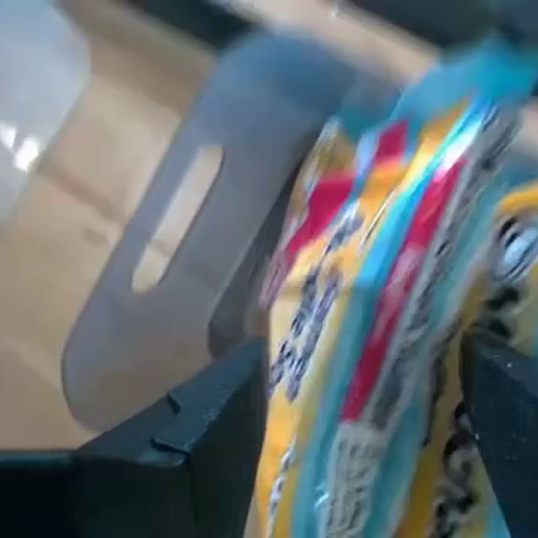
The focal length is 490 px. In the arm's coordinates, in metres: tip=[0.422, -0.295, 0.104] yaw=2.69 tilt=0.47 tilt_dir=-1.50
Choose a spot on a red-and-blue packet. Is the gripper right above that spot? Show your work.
Red-and-blue packet: pixel (351, 353)
Where the gripper would land: (370, 353)
Error right in the picture ~ -0.004 m
Error up in the picture ~ 0.000 m
Picture right, in the arm's axes = (cos(yaw), sin(yaw)) = (cos(2.69), sin(2.69)) = (-0.900, 0.436)
Picture up, in the arm's axes = (-sin(yaw), cos(yaw)) = (-0.436, -0.900)
Move = error right * picture right + error up * picture up = -0.004 * (-0.900, 0.436) + 0.000 * (-0.436, -0.900) = (0.004, -0.002) m
New position = tip + move = (0.422, -0.295) + (0.004, -0.002) = (0.426, -0.297) m
Distance to move = sqrt(0.004**2 + (-0.002)**2) = 0.004 m
Lined up (within 0.02 m)? 0.004 < 0.02, so yes
